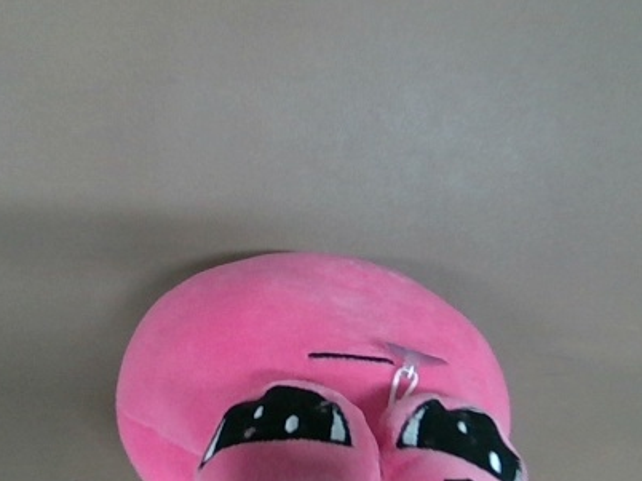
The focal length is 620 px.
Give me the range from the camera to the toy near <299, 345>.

238 mm

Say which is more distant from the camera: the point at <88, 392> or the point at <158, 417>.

the point at <88, 392>

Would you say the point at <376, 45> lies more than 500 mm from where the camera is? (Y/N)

N

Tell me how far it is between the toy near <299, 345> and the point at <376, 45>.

193 mm

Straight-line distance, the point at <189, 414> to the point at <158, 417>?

21 mm

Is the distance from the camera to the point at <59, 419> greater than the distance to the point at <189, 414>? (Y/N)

Y

